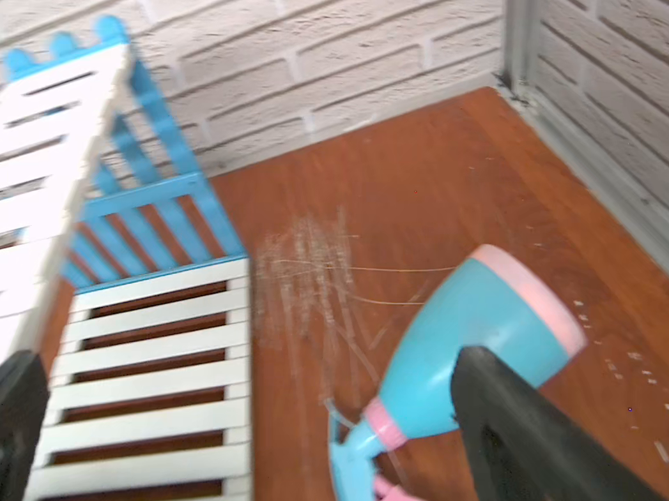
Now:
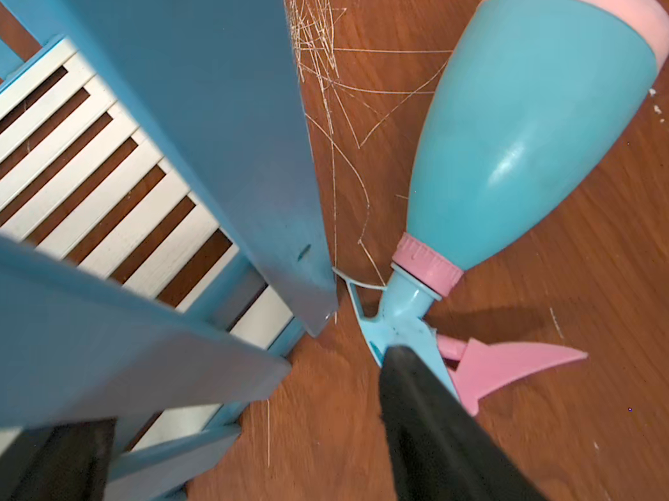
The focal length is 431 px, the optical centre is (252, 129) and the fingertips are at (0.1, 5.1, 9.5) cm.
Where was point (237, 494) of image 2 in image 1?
out of view
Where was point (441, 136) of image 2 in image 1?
[412, 344]
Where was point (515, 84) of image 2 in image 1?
[460, 326]
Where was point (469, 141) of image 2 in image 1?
[425, 354]
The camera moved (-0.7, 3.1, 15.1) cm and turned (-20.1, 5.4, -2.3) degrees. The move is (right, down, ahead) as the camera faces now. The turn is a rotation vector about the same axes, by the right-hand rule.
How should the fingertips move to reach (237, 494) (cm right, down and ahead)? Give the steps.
Same point in image 1: out of view, so can't triangulate
Estimated depth ≈ 21.0 cm
Right of the camera ≈ -0.7 cm
Down from the camera ≈ 16.7 cm
From the fingertips = (right, down, depth) − fingertips = (-0.7, 16.7, 21.0) − (0.1, 5.1, 9.5) = (-0.8, 11.6, 11.5) cm
Would closing now pinch that exact spot? no
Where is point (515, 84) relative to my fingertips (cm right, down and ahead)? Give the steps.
Same point in image 1: (460, 326)
Lens distortion: small
With the camera's turn undone = (460, 326) rotated by (20.1, -5.4, 2.3) degrees = (392, 165)
Parallax in x = 392 − 515 = -123 px
Pixels from centre = 392 − 252 = 140 px
Depth = (focal length × move right − pixels from centre × move ahead) / parallax = (431 × (-0.7) − 140 × 15.1) / (-123) = (-301.7 − 2114) / (-123) = -2415.7 / (-123) = 19.6 cm
Right of the camera ≈ 12.0 cm
Down from the camera ≈ -1.9 cm
From the fingertips = (right, down, depth) − fingertips = (12.0, -1.9, 19.6) − (0.1, 5.1, 9.5) = (11.9, -7.0, 10.1) cm
Would closing now pinch that exact spot? no
